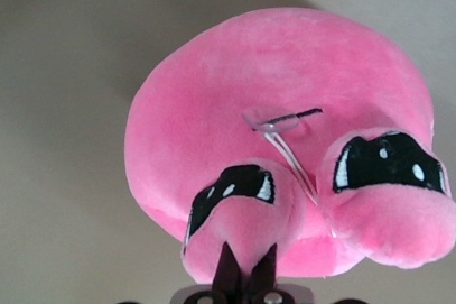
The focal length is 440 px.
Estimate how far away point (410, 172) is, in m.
0.17
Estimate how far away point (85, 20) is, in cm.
43.0
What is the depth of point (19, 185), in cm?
48.7
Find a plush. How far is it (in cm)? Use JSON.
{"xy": [279, 130], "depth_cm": 22.2}
